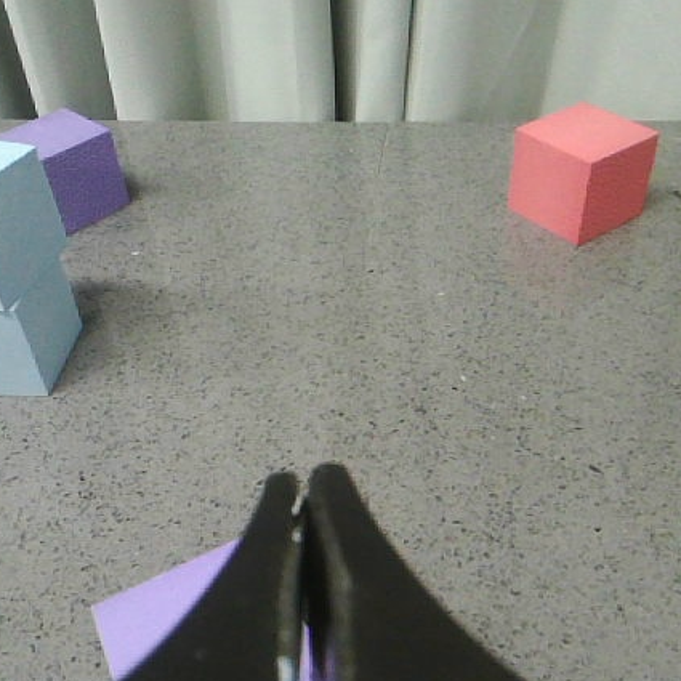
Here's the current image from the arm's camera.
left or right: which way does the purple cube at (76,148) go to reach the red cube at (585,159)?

right

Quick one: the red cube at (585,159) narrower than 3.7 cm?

no

